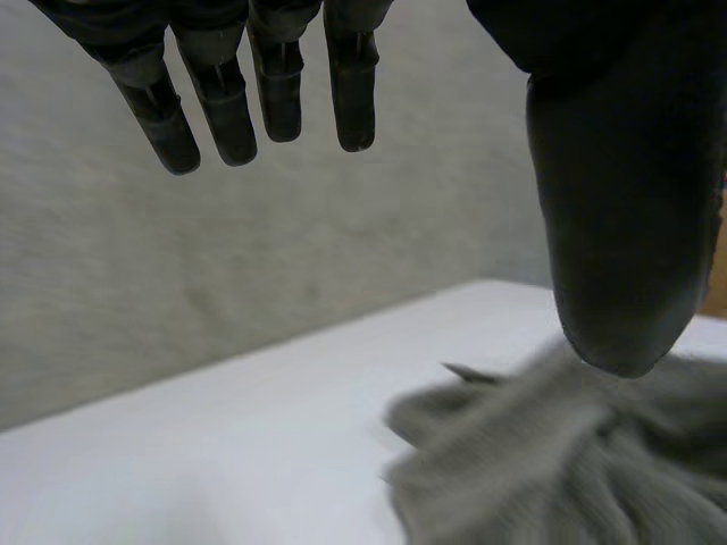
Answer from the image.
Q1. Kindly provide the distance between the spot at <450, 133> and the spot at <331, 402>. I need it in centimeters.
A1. 60.3 centimeters.

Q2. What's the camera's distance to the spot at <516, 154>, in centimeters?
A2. 101.1 centimeters.

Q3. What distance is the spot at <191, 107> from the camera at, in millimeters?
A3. 611 millimeters.

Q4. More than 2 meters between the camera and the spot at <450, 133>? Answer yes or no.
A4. No.

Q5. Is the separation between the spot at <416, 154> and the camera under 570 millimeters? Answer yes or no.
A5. No.

